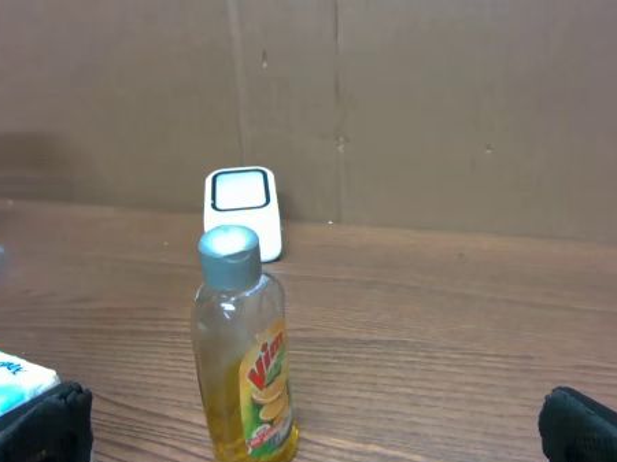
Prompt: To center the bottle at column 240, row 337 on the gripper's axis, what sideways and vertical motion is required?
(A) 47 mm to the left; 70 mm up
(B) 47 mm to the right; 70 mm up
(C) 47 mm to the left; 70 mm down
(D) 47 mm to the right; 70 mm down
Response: (C) 47 mm to the left; 70 mm down

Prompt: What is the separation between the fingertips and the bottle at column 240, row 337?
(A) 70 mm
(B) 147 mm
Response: (B) 147 mm

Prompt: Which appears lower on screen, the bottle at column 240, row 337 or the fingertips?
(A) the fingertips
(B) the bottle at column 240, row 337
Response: (A) the fingertips

